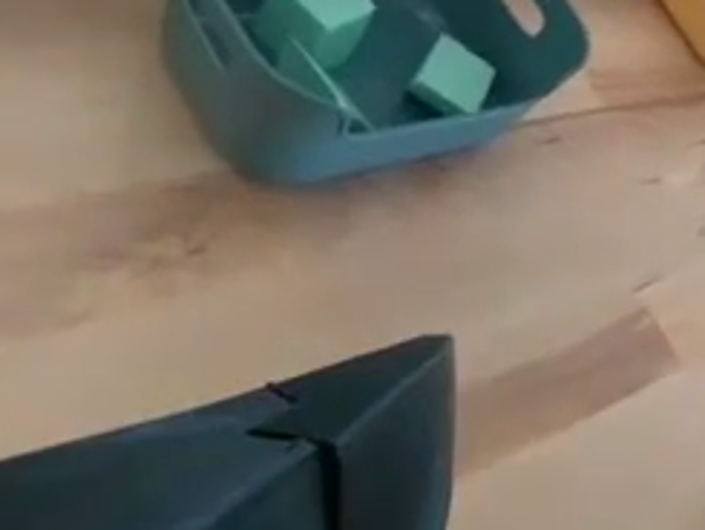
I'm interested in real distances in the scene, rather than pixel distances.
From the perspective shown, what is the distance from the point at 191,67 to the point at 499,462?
171mm

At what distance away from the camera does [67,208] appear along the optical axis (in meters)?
0.307

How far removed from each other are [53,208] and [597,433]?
0.202 metres

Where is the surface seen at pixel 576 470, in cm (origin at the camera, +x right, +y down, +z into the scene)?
(8.0, 7.3, 32.8)

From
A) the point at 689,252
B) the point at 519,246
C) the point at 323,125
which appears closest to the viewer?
the point at 323,125

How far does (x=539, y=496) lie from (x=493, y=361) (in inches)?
2.01

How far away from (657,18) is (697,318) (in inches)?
8.21

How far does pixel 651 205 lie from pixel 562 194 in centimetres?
5.2

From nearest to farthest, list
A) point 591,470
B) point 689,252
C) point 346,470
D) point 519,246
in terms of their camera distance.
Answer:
1. point 346,470
2. point 591,470
3. point 519,246
4. point 689,252

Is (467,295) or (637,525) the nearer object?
(637,525)

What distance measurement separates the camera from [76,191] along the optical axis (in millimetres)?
311

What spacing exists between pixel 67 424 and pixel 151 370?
2.8cm

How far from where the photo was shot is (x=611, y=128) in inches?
17.43

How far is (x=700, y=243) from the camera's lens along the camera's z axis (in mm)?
425

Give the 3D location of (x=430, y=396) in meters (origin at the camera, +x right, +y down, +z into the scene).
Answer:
(0.008, 0.013, 0.093)

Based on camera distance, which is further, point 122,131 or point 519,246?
point 519,246

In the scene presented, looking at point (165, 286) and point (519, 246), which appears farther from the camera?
point (519, 246)

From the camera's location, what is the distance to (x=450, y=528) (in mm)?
298

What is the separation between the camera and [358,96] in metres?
0.379

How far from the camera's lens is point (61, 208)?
306 millimetres

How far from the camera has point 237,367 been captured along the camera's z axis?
300 millimetres

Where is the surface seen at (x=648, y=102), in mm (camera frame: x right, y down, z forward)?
(155, -85, 468)

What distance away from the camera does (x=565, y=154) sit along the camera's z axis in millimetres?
418
